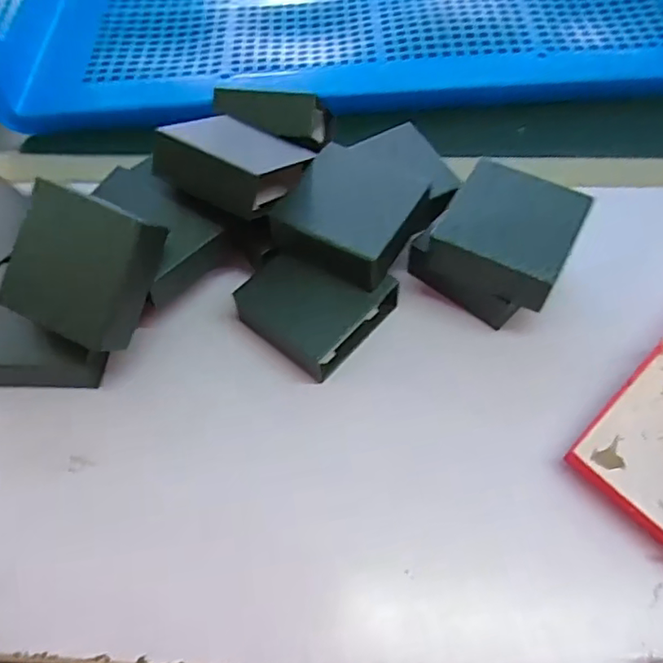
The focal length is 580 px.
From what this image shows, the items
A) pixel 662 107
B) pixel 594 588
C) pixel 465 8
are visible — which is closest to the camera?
pixel 594 588

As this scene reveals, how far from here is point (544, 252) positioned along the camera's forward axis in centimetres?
40.4

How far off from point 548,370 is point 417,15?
0.447m

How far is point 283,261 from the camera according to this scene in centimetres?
44.4

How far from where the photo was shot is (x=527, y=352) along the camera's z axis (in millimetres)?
433

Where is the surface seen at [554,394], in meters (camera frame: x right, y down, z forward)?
(0.159, 0.045, 0.416)

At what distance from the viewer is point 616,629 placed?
0.344m

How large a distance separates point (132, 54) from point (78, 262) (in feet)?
1.221

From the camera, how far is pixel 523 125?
59.9 centimetres

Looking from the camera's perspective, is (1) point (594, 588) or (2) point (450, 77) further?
(2) point (450, 77)

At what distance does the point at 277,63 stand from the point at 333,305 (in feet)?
1.088

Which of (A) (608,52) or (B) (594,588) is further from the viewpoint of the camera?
(A) (608,52)

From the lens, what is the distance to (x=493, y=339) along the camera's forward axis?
1.455 ft

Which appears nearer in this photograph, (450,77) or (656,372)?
(656,372)

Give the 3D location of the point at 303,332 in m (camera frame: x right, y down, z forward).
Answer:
(-0.021, 0.001, 0.432)

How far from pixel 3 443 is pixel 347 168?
1.074ft

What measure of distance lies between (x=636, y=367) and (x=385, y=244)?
193 millimetres

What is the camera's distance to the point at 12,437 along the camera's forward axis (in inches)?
16.79

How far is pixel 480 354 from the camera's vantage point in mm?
439

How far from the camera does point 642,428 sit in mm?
397

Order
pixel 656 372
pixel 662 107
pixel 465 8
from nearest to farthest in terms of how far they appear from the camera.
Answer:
1. pixel 656 372
2. pixel 662 107
3. pixel 465 8

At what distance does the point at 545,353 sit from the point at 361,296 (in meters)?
0.142

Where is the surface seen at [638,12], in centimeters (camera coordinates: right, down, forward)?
(33.2, -34.5, 63.0)
